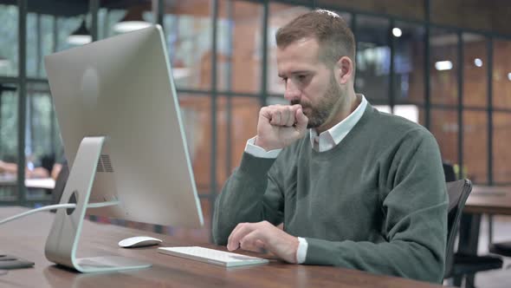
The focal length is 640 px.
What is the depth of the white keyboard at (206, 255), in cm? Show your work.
Edge pixels: (160, 247), (257, 264)
True size: about 24.5 cm
Size in pixels = sqrt((257 - 160)^2 + (264 - 247)^2) = 98 px
Depth = focal length * true size / size in pixels = 640 * 24.5 / 98 = 160.0 cm
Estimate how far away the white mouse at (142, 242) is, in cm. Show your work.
Edge pixels: (117, 243), (162, 240)
True size: about 12.5 cm
Size in pixels = sqrt((162 - 117)^2 + (243 - 240)^2) = 45 px
Depth = focal length * true size / size in pixels = 640 * 12.5 / 45 = 177.8 cm
